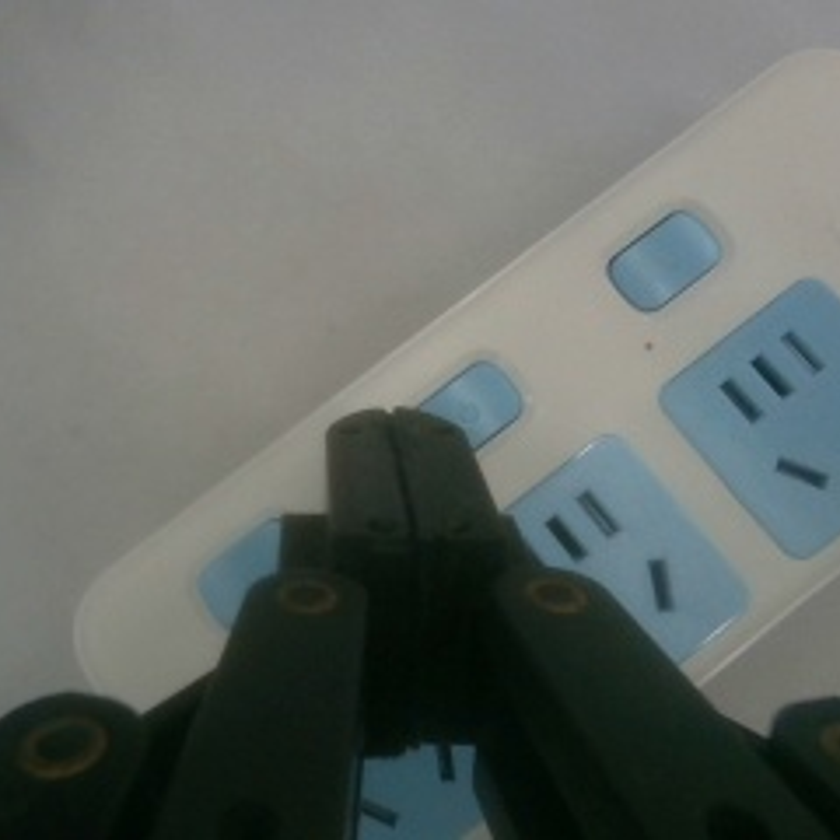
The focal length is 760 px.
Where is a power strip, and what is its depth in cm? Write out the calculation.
Pixel: (761, 348)
Endpoints: (456, 309), (724, 664)
Apparent size = √((724 − 456)² + (664 − 309)²) = 445 px
Physical size ≈ 6.9 cm
Depth = focal length × physical size ÷ apparent size = 760 × 6.9 ÷ 445 = 11.8 cm
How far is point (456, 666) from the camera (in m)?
0.079
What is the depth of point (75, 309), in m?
0.163
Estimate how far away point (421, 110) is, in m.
0.163
